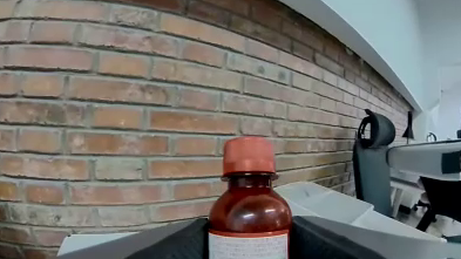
Would the red cap go between two walls 4.4 cm apart? (yes/no)
yes
What distance is the red cap from the camera at?
8.8 cm
What does the red cap measure lengthwise?
2.6 cm
